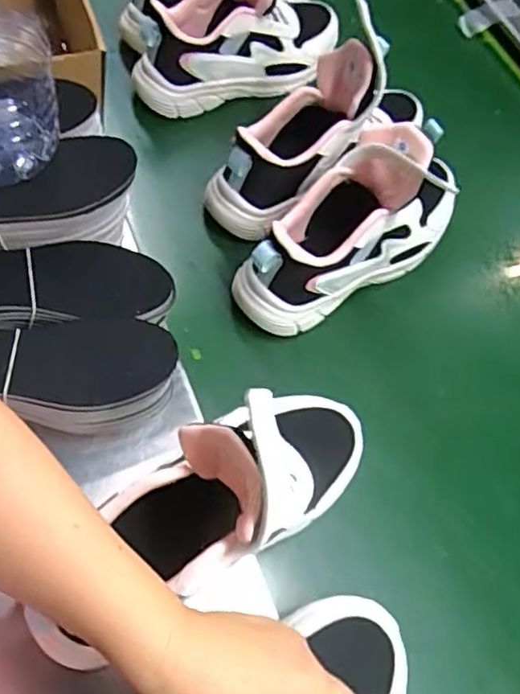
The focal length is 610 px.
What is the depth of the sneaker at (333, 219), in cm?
56.7
